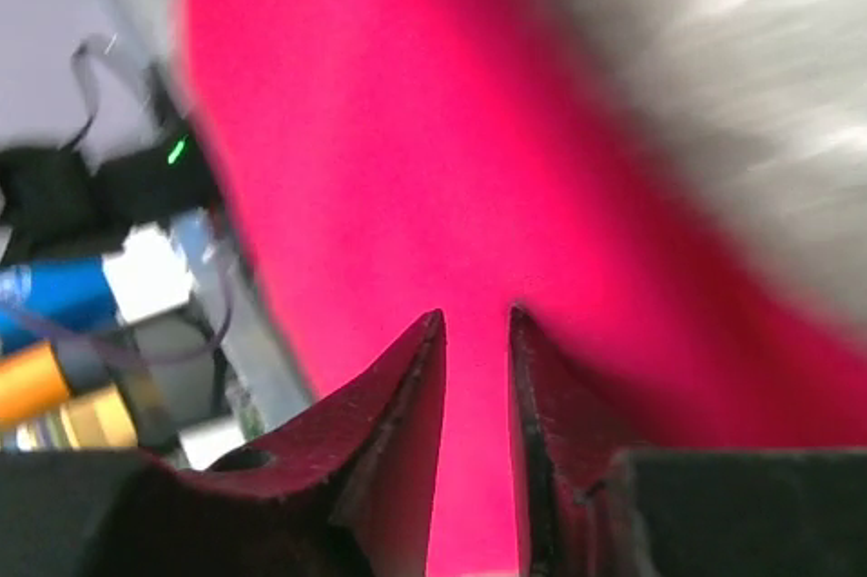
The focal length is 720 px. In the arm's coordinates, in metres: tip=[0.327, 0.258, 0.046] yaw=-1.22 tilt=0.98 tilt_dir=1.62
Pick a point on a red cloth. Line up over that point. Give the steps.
Red cloth: at (419, 144)
Going straight down, the gripper lands at: (500, 316)
Offset right in the image ≈ -0.028 m
Offset up in the image ≈ 0.029 m
Image right, in the arm's axes = (cos(yaw), sin(yaw)) = (cos(-1.22), sin(-1.22)) = (0.344, -0.939)
Image up, in the arm's axes = (-sin(yaw), cos(yaw)) = (0.939, 0.344)
Move = offset right × image right + offset up × image up = -0.028 × (0.344, -0.939) + 0.029 × (0.939, 0.344) = (0.018, 0.036) m
Target = tip + move = (0.327, 0.258) + (0.018, 0.036) = (0.345, 0.294) m
Distance to move = √(0.018² + 0.036²) = 0.040 m
Lined up before the move (within 0.02 m)? 0.040 ≥ 0.02, so no
